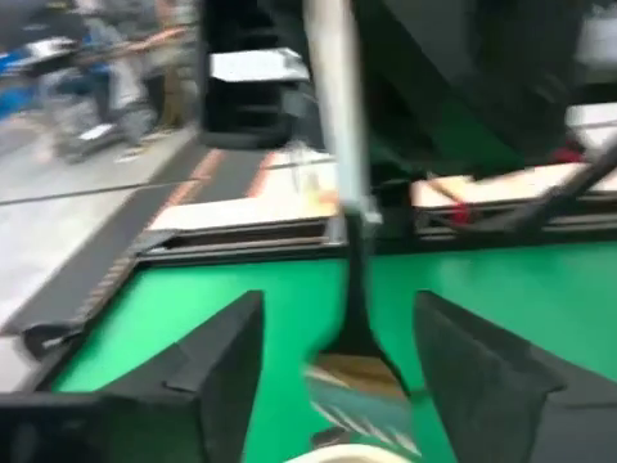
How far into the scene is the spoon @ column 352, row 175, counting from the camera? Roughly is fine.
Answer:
approximately 95 millimetres
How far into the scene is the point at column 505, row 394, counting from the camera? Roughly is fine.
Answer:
approximately 66 millimetres
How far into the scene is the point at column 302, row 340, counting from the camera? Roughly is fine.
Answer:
approximately 410 millimetres
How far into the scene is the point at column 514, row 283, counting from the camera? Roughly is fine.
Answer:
approximately 410 millimetres
